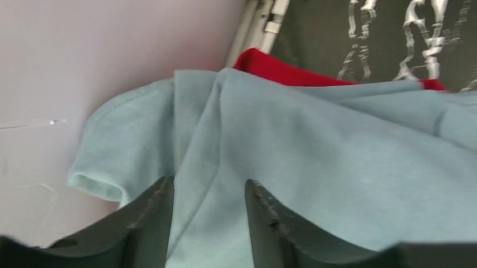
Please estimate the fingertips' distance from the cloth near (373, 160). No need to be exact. Around 3 inches
